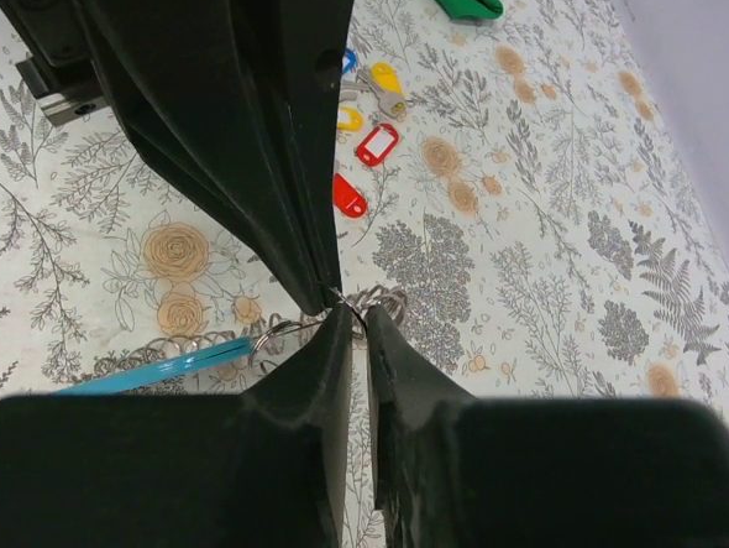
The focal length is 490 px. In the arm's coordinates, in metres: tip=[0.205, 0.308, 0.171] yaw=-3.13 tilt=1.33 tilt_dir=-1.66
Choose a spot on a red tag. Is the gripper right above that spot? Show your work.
Red tag: pixel (383, 139)
Spot straight below the gripper: (252, 395)
Gap right in the image ~ 0.085 m
Gap up in the image ~ 0.211 m
Image right, in the arm's axes = (cos(yaw), sin(yaw)) = (cos(-3.13), sin(-3.13)) = (-1.000, -0.012)
Image up, in the arm's axes = (-sin(yaw), cos(yaw)) = (0.012, -1.000)
Move = gap right * image right + gap up * image up = 0.085 * (-1.000, -0.012) + 0.211 * (0.012, -1.000) = (-0.082, -0.212) m
Goal = tip + move = (0.205, 0.308) + (-0.082, -0.212) = (0.123, 0.096) m
Length of the move = sqrt((-0.082)**2 + (-0.212)**2) = 0.227 m
Lined up (within 0.02 m)? 0.227 >= 0.02, so no
